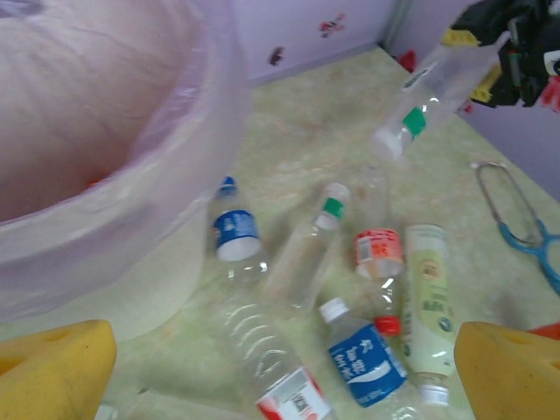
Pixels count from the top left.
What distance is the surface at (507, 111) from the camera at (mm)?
roughly 676 mm

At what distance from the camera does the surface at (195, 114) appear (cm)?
roughly 18.4 cm

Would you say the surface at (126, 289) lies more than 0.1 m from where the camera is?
yes

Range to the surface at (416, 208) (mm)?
roughly 555 mm

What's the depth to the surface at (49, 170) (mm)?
roughly 406 mm

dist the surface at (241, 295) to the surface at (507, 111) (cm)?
roughly 63.3 cm

